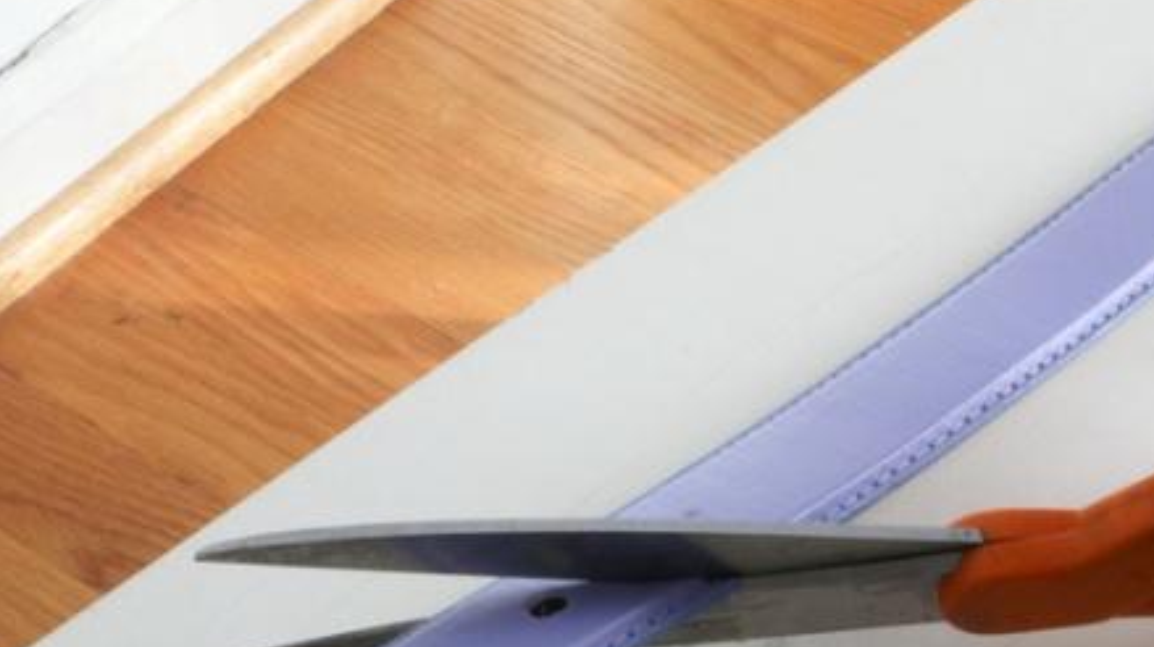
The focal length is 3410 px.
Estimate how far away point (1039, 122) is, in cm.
55.4
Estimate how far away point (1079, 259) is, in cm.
52.0
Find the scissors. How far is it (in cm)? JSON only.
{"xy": [997, 561], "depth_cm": 46.3}
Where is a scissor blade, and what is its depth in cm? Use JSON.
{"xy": [592, 548], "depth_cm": 45.2}
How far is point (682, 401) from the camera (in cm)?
51.4
